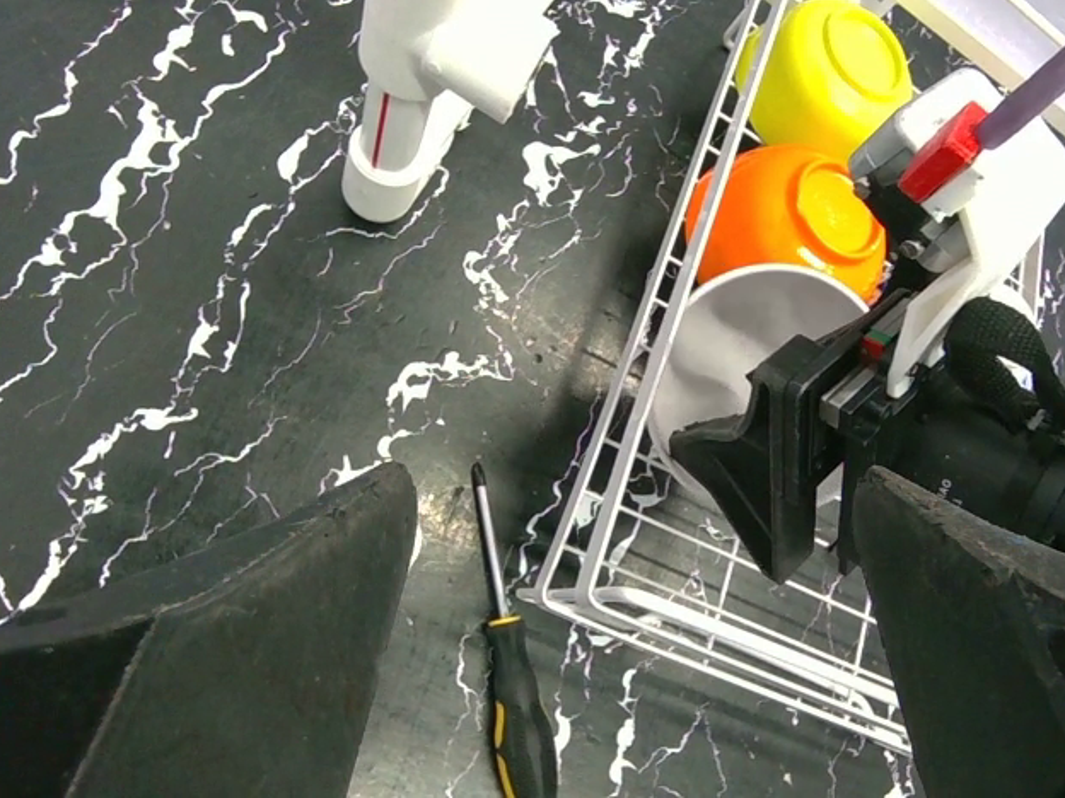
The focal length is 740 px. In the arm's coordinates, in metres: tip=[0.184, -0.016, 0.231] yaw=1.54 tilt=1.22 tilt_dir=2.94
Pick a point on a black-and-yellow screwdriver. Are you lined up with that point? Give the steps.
Black-and-yellow screwdriver: pixel (523, 745)
Spot straight below the gripper: (430, 563)
Offset right in the picture ≈ 0.041 m
Offset up in the picture ≈ -0.077 m
Picture right, in the arm's axes = (cos(yaw), sin(yaw)) = (cos(1.54), sin(1.54)) = (0.031, 1.000)
Picture up, in the arm's axes = (-sin(yaw), cos(yaw)) = (-1.000, 0.031)
Move = offset right · picture right + offset up · picture up = 0.041 · (0.031, 1.000) + (-0.077) · (-1.000, 0.031) = (0.078, 0.039) m
New position = tip + move = (0.184, -0.016) + (0.078, 0.039) = (0.262, 0.023) m
Length of the move = √(0.078² + 0.039²) = 0.087 m
Lined up (within 0.02 m)? 0.087 ≥ 0.02, so no
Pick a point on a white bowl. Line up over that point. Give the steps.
White bowl: pixel (770, 302)
Spot straight below the gripper: (430, 563)
Offset right in the picture ≈ 0.127 m
Offset up in the picture ≈ 0.115 m
Picture right, in the arm's axes = (cos(yaw), sin(yaw)) = (cos(1.54), sin(1.54)) = (0.031, 1.000)
Picture up, in the arm's axes = (-sin(yaw), cos(yaw)) = (-1.000, 0.031)
Move = offset right · picture right + offset up · picture up = 0.127 · (0.031, 1.000) + 0.115 · (-1.000, 0.031) = (-0.111, 0.131) m
New position = tip + move = (0.184, -0.016) + (-0.111, 0.131) = (0.073, 0.115) m
Length of the move = √((-0.111)² + 0.131²) = 0.172 m
Already lined up (within 0.02 m)? 0.172 ≥ 0.02, so no
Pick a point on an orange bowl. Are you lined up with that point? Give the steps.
Orange bowl: pixel (794, 219)
Spot straight below the gripper: (430, 563)
Offset right in the picture ≈ 0.139 m
Offset up in the picture ≈ 0.159 m
Picture right, in the arm's axes = (cos(yaw), sin(yaw)) = (cos(1.54), sin(1.54)) = (0.031, 1.000)
Picture up, in the arm's axes = (-sin(yaw), cos(yaw)) = (-1.000, 0.031)
Move = offset right · picture right + offset up · picture up = 0.139 · (0.031, 1.000) + 0.159 · (-1.000, 0.031) = (-0.155, 0.144) m
New position = tip + move = (0.184, -0.016) + (-0.155, 0.144) = (0.029, 0.128) m
Length of the move = √((-0.155)² + 0.144²) = 0.212 m
Lined up (within 0.02 m)? 0.212 ≥ 0.02, so no
